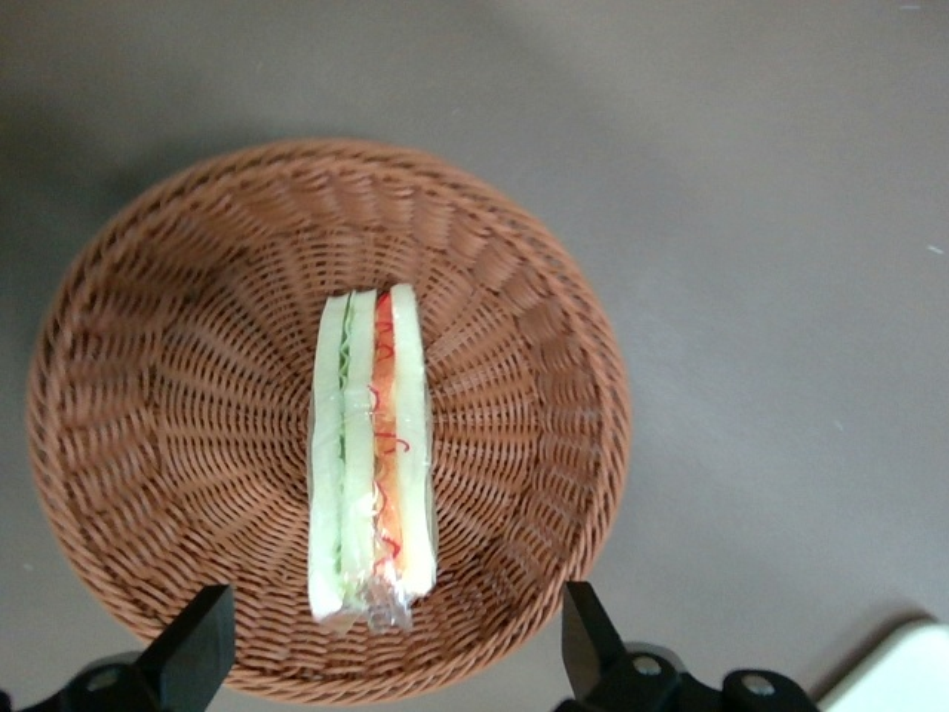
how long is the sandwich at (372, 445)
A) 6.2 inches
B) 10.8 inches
A

